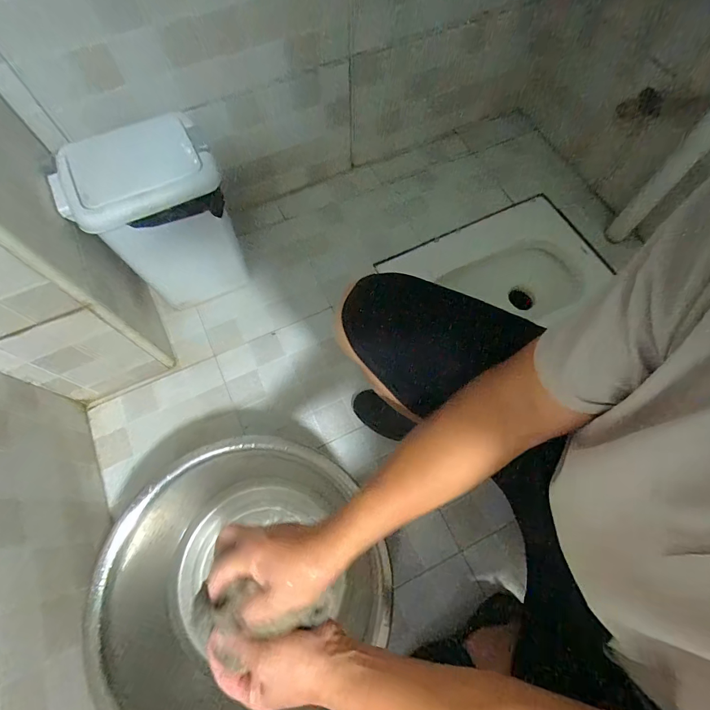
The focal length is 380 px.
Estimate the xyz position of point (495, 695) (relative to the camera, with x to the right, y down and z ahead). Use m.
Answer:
(0.119, 0.288, 0.321)

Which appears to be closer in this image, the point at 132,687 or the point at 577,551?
the point at 577,551

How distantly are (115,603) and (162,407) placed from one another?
379 mm

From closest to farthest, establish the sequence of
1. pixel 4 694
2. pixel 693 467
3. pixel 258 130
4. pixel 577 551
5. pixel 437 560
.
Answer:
pixel 693 467 → pixel 577 551 → pixel 4 694 → pixel 437 560 → pixel 258 130

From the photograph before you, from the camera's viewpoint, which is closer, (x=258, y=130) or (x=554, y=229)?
(x=258, y=130)

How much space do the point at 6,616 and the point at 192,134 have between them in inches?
31.22

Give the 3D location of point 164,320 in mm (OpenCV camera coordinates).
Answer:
(-451, -81, 898)

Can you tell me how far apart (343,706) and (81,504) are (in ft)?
2.05

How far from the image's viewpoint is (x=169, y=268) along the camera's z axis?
0.82 meters

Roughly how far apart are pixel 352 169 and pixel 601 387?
3.202ft

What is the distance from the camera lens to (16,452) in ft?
2.05

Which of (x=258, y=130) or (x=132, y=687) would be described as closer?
(x=132, y=687)

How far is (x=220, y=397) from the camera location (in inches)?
34.27

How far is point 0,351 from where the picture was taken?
614 mm

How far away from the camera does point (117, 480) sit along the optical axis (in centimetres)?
77.9

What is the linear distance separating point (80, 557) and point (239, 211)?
0.78 metres

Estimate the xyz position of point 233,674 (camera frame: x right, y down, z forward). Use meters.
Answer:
(-0.123, 0.324, 0.384)

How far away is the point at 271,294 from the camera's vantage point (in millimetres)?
1004

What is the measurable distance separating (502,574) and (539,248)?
0.82 metres

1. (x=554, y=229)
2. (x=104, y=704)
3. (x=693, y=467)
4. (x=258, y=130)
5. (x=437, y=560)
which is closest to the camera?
(x=693, y=467)

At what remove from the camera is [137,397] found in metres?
0.86

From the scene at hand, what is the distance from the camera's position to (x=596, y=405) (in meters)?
0.29

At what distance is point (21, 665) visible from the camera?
0.47 metres
